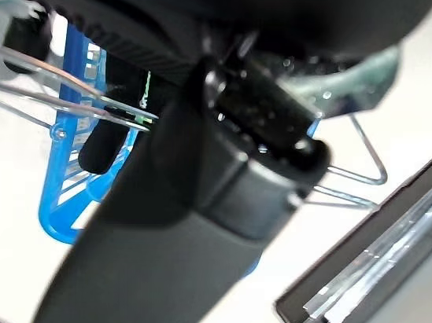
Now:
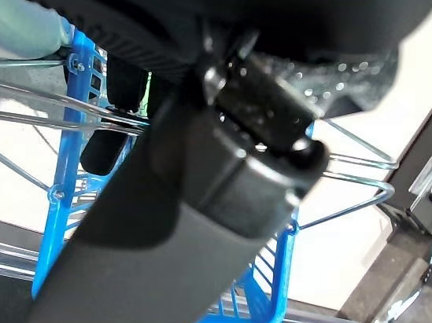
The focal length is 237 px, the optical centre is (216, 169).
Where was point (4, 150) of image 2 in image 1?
out of view
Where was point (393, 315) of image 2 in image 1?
out of view
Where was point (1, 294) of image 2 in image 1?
out of view
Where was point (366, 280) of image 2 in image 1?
out of view
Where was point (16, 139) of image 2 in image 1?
out of view
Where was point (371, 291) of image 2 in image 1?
out of view
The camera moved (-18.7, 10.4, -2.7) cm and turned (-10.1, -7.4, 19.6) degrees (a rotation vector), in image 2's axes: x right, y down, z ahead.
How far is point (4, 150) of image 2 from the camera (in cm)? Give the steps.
Match in image 1: out of view, so can't triangulate
Depth by eye ≈ 43.8 cm
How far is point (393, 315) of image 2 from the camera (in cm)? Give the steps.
Match in image 1: out of view, so can't triangulate
Depth by eye ≈ 123.4 cm
